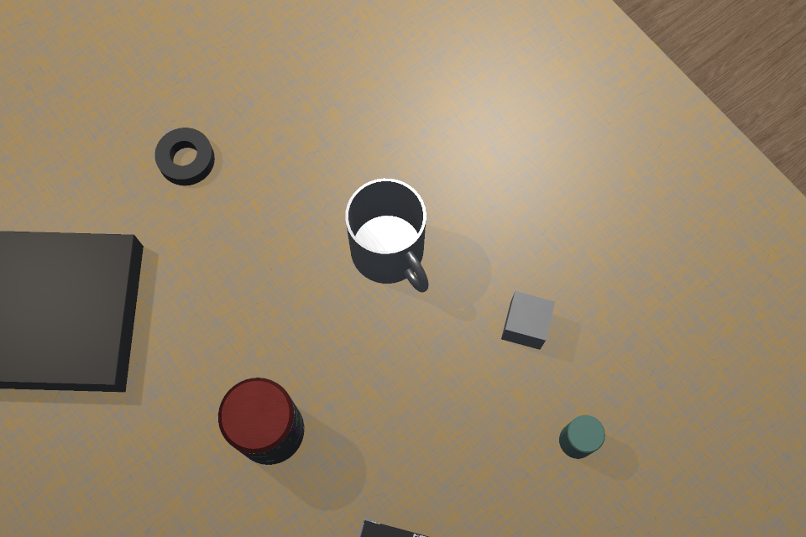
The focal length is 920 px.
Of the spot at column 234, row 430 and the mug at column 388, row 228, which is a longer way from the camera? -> the mug at column 388, row 228
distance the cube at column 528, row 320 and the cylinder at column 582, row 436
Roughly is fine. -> approximately 0.13m
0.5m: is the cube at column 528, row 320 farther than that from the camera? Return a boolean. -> true
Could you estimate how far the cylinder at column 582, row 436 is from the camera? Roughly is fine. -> approximately 0.94m
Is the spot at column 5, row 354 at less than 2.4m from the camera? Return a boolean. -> true
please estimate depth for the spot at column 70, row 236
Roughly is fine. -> approximately 1.03m
